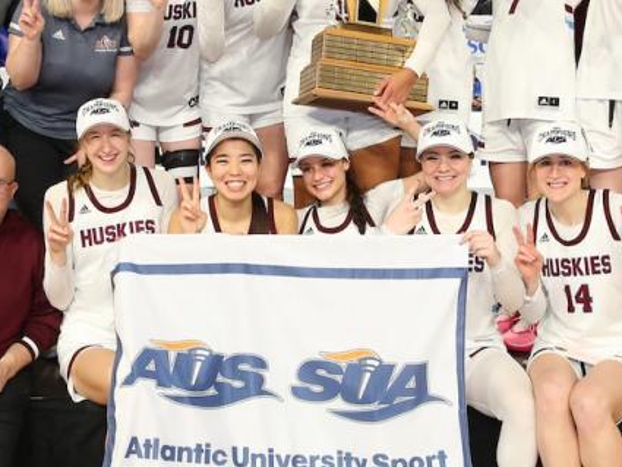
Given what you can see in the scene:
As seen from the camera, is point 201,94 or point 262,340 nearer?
point 262,340

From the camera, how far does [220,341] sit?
381cm

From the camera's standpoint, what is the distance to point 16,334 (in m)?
4.26

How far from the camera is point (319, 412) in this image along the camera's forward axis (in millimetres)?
3764

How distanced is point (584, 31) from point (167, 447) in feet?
7.51

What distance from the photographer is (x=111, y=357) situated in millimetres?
4178

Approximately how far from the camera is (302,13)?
4693 millimetres

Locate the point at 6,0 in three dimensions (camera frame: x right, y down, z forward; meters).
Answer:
(-1.16, -0.88, 4.68)

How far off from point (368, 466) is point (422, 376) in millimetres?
330

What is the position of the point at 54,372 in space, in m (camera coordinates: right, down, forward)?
(-0.95, 0.52, 4.55)

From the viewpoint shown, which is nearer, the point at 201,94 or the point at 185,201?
the point at 185,201

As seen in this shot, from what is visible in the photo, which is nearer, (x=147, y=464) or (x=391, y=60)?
(x=147, y=464)

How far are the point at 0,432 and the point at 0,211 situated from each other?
29.7 inches

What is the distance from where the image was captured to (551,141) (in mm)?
4057

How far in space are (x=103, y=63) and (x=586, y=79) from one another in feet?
6.00

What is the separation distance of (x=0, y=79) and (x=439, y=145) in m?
1.77

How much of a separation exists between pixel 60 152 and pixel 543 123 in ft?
6.12

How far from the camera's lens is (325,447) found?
3.73m

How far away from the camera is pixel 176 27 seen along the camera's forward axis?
15.6ft

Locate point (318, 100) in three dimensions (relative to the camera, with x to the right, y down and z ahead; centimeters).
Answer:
(3, -48, 447)

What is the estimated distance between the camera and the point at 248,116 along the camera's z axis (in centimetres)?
480
